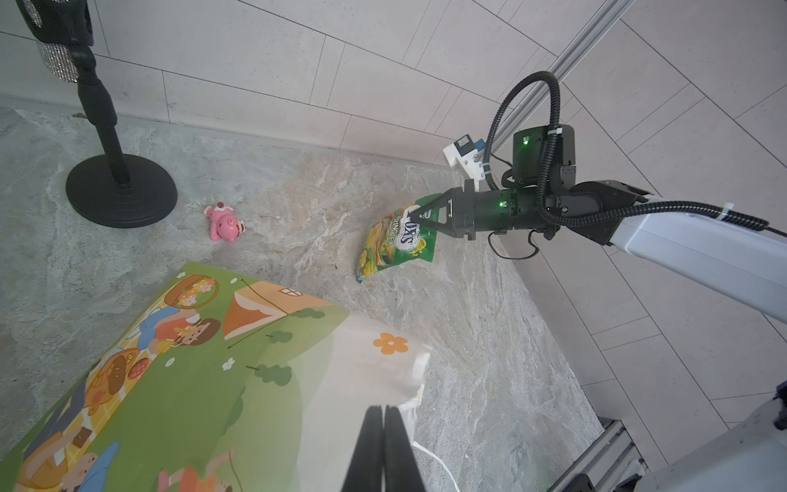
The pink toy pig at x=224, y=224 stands 2.9 cm high.
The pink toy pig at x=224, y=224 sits 40.4 cm from the camera.
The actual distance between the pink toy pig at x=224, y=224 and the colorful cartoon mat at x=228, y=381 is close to 27.4 cm.
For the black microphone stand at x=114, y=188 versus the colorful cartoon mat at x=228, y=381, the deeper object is the black microphone stand.
